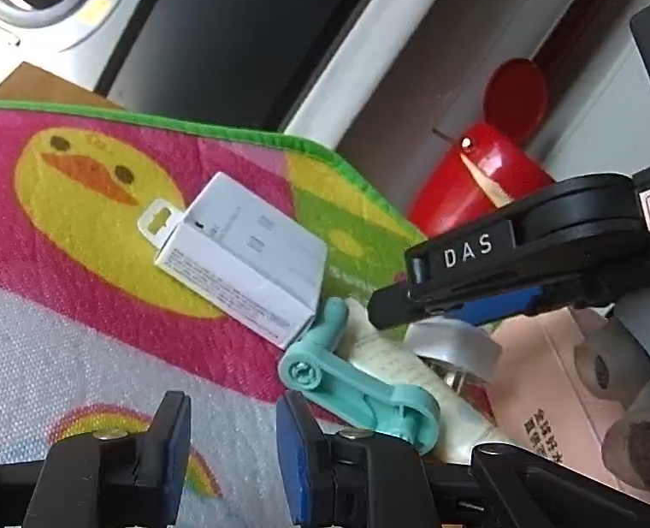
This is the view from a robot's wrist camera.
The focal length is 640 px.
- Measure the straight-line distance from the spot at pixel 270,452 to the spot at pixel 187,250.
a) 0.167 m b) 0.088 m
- b
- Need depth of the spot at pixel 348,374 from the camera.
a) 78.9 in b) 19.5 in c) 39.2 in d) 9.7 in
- d
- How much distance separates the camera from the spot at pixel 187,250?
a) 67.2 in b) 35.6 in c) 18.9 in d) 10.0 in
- d
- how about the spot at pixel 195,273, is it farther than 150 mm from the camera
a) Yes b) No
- a
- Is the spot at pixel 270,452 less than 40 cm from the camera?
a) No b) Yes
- b
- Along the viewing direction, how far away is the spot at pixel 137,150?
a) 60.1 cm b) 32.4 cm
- b
